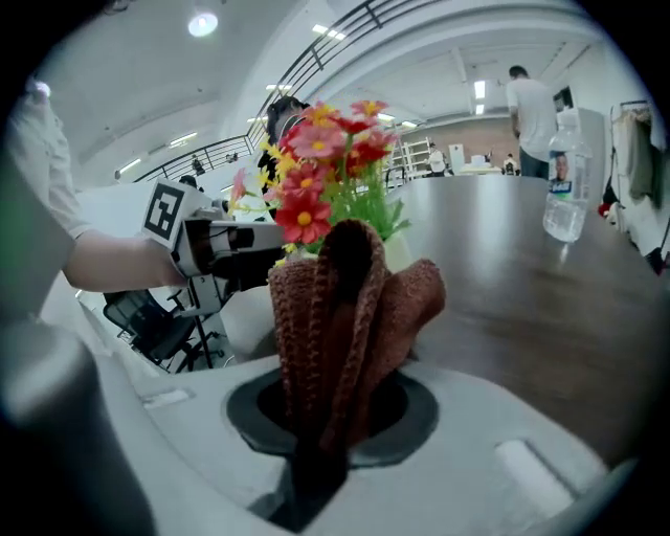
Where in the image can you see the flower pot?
[397, 252]

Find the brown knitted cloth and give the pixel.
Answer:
(351,304)

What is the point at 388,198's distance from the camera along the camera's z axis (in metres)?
0.645
